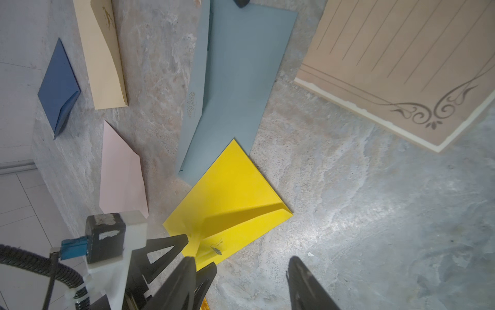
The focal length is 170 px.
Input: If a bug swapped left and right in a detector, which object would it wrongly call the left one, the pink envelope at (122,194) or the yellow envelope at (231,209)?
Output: the yellow envelope
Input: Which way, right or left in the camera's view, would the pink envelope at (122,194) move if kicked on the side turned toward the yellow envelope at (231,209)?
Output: left
